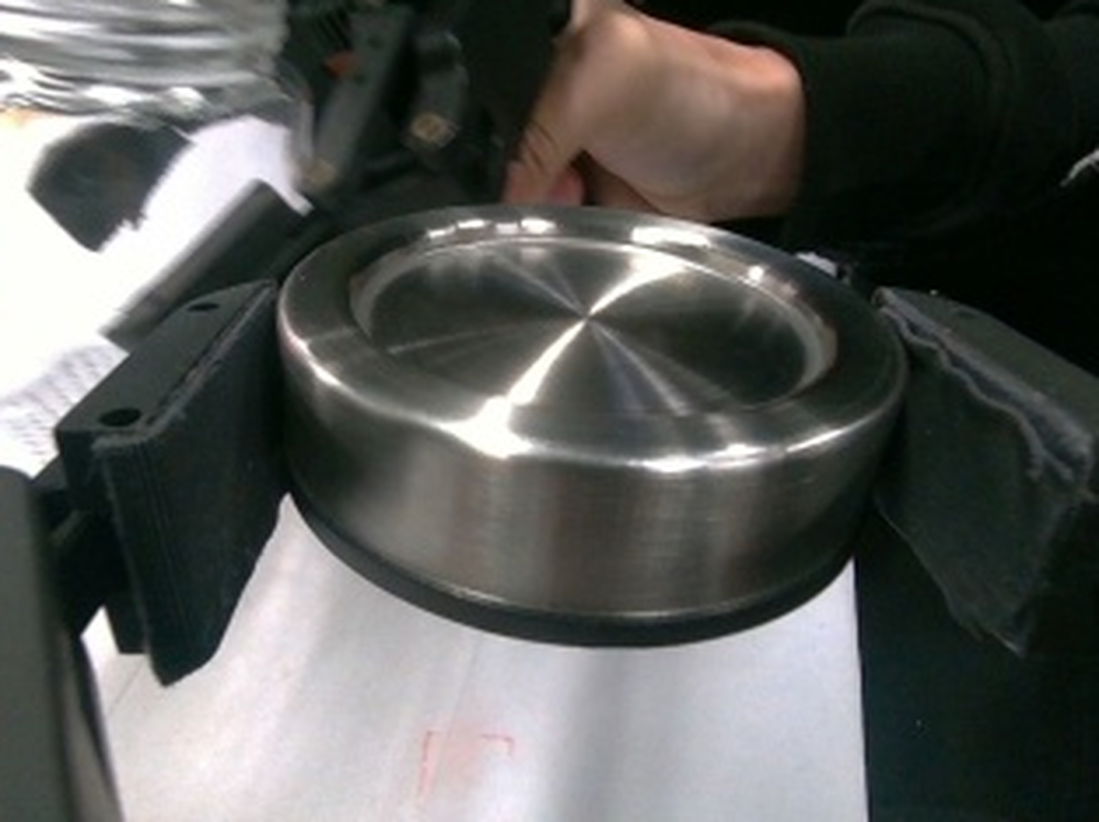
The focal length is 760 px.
1. Edge to edge, how wide is the round brushed-steel lid (millimeters)? Leave out the unit.
67
2. What distance is the round brushed-steel lid from the camera at (millimeters)? Leave out the unit.
74
